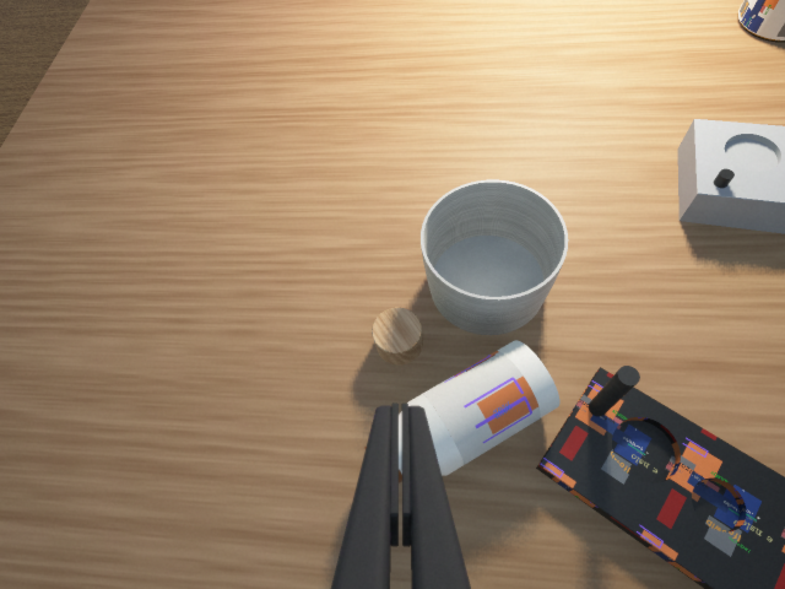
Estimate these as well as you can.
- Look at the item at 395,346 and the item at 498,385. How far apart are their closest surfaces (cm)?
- roughly 3.4cm
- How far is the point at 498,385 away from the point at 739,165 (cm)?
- roughly 27.8cm
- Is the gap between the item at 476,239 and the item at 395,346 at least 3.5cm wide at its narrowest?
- no
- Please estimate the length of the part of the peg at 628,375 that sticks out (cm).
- roughly 6.7cm
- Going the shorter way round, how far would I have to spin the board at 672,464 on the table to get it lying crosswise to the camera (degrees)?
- roughly 38 deg
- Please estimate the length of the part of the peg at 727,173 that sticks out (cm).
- roughly 1.0cm
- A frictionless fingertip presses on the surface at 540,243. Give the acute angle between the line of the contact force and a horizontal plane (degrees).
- roughly 4 deg
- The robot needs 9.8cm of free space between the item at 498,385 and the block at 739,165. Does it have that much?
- yes
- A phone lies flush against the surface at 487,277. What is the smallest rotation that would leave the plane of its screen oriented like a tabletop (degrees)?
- roughly 0 deg
